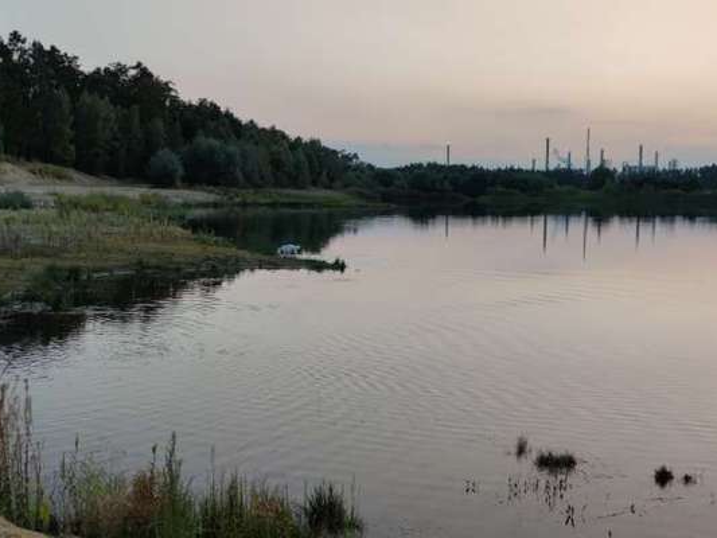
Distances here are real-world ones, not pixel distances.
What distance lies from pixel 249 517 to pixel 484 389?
31.0ft

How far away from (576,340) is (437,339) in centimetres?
383

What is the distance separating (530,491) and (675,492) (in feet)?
6.71

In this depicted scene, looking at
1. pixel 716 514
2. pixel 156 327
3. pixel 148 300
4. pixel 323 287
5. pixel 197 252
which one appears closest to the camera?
pixel 716 514

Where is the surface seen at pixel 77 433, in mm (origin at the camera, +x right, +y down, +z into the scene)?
(-4535, 2666, 14262)

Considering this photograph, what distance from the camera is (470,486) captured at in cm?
1206

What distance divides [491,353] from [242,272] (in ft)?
58.5

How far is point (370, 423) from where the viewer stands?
15.2 m

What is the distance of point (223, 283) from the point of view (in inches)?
1337

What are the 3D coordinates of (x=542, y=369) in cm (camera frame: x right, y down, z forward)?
(428, 232, 1986)

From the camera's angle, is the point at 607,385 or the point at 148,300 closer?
the point at 607,385

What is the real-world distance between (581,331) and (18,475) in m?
18.4

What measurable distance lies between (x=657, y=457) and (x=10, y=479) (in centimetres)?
936

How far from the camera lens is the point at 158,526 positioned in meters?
8.75

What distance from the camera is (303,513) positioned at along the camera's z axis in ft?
34.5

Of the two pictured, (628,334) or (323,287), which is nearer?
(628,334)

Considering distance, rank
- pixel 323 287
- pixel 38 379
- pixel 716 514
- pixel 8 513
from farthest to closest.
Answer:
1. pixel 323 287
2. pixel 38 379
3. pixel 716 514
4. pixel 8 513

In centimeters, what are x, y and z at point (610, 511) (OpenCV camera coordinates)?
(328, 317, 1112)

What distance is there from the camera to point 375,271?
40982 millimetres

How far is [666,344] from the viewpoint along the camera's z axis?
2301 cm

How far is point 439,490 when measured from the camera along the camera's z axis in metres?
11.9

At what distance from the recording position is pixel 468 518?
10.9m

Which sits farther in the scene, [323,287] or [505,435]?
[323,287]
